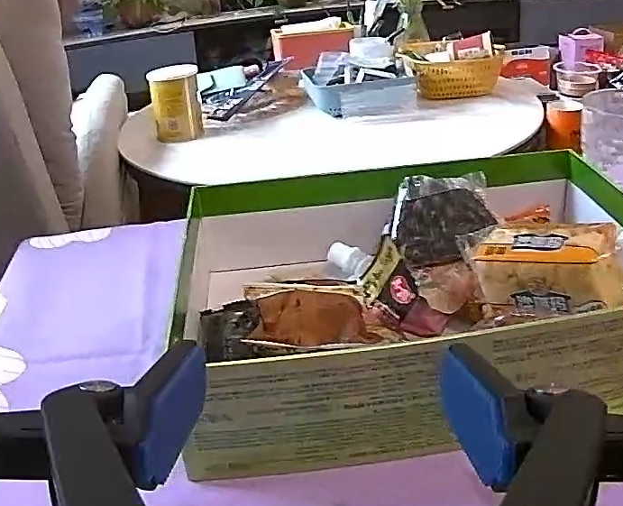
Q1. Give the depth of the point at (228,490) relative to the camera. Give it in mm.
A1. About 298 mm.

Q2. Is the point at (81,164) farther from the camera than the point at (263,216), or is it the other way around?
A2. The point at (81,164).

Q3. camera distance: the point at (421,209) less than the point at (231,421)?
A3. Nope.

Q4. Is the camera closer to the point at (561,335) than to the point at (440,25)?
A4. Yep.

Q5. distance from the point at (421,209) to the point at (440,25)? Give it in mm.
A5. About 2367 mm.

